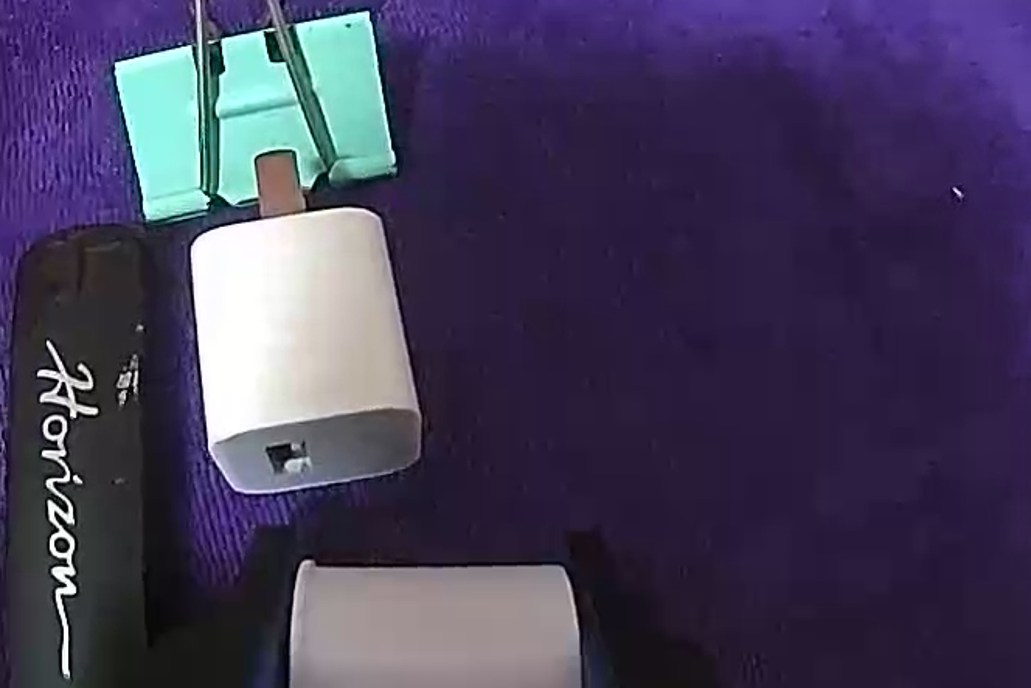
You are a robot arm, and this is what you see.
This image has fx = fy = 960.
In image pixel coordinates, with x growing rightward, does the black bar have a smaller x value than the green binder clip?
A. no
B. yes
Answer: B
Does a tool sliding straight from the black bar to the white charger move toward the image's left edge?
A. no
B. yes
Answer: A
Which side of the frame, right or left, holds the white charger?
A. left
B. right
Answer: A
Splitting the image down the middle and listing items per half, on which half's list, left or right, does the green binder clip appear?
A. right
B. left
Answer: B
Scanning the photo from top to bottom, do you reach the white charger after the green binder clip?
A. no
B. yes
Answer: B
